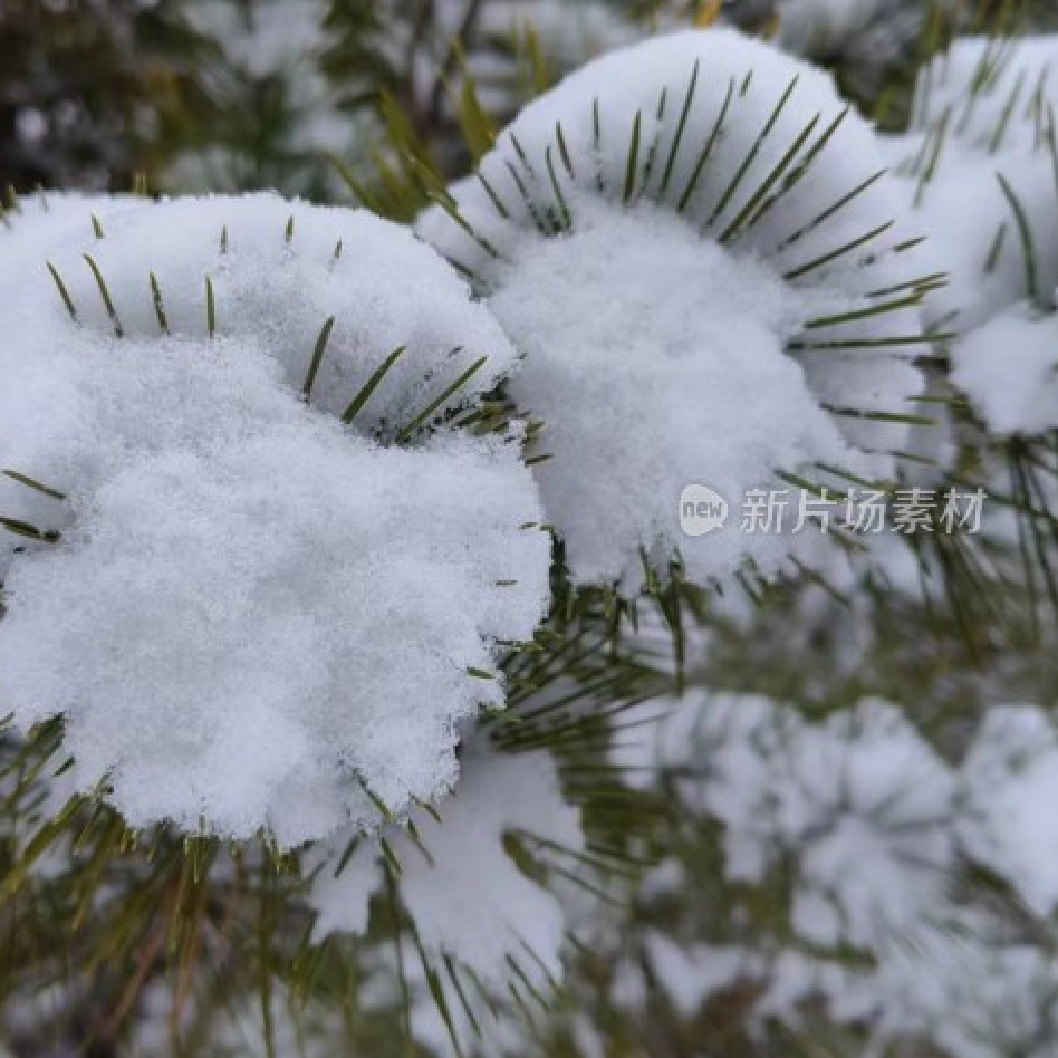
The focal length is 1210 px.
How wide is the white snow cap at pixel column 690, row 295 where the fingers would close on it? No need to be exact.
=> 12 cm
Depth of the white snow cap at pixel column 690, row 295 from the viewer? No need to be exact.
=> 27 cm
